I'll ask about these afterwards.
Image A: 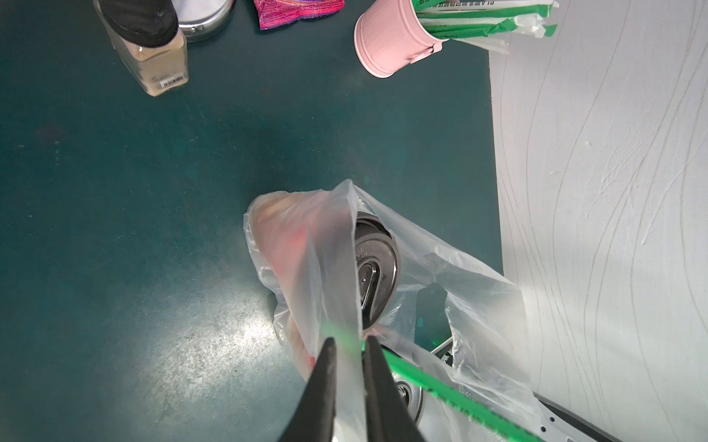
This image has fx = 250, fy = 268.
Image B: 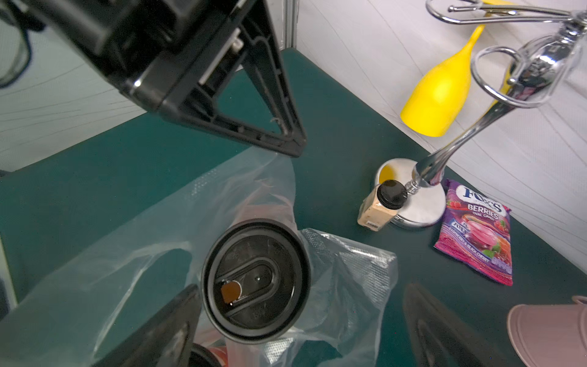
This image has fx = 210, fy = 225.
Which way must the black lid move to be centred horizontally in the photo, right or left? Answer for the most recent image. Left
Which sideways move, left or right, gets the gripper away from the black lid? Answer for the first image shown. Right
